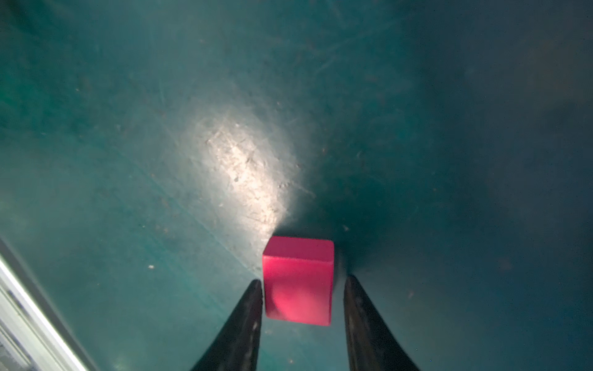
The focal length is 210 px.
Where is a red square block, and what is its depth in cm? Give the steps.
Position in the image: (297, 259)
Edge pixels: (263, 278), (332, 282)
Span in the image = √((332 - 263)² + (282 - 278)²) = 69 px
Real span ≈ 2.9 cm
Distance = focal length · real span / span in the image = 210 · 2.9 / 69 = 8.8 cm
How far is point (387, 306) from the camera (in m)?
0.10
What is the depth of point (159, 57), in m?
0.09
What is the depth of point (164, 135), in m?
0.10
